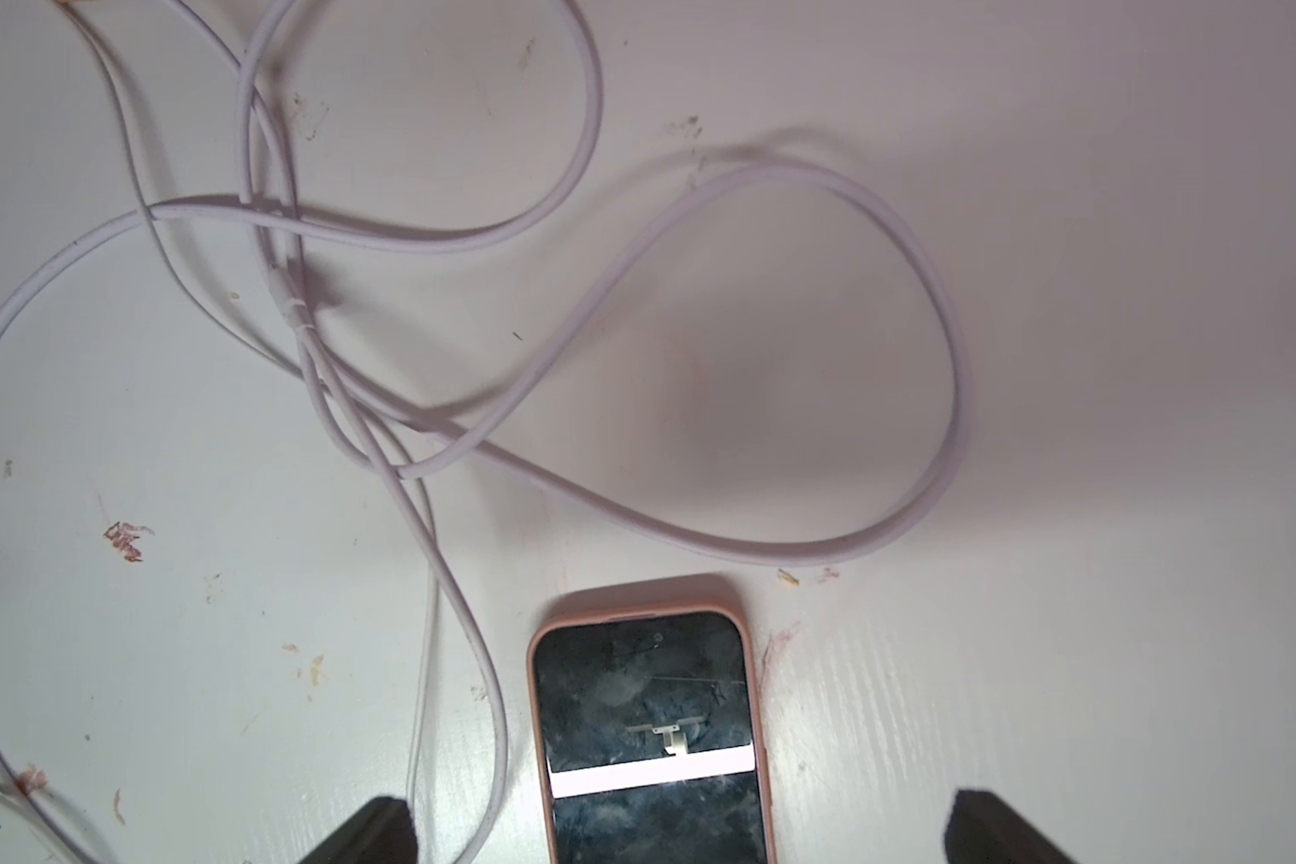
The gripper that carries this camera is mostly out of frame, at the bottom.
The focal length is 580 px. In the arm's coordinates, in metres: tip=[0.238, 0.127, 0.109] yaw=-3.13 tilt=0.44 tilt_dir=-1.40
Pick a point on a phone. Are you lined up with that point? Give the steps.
Phone: pixel (640, 680)
Spot straight below the gripper: (698, 663)
Offset right in the image ≈ -0.019 m
Offset up in the image ≈ -0.006 m
Image right, in the arm's axes = (cos(yaw), sin(yaw)) = (cos(-3.13), sin(-3.13)) = (-1.000, -0.012)
Image up, in the arm's axes = (-sin(yaw), cos(yaw)) = (0.012, -1.000)
Move = offset right * image right + offset up * image up = -0.019 * (-1.000, -0.012) + (-0.006) * (0.012, -1.000) = (0.019, 0.006) m
Target = tip + move = (0.238, 0.127) + (0.019, 0.006) = (0.257, 0.133) m
Length of the move = sqrt(0.019^2 + 0.006^2) = 0.01992 m
Lined up (within 0.02 m)? 0.01992 < 0.02, so yes
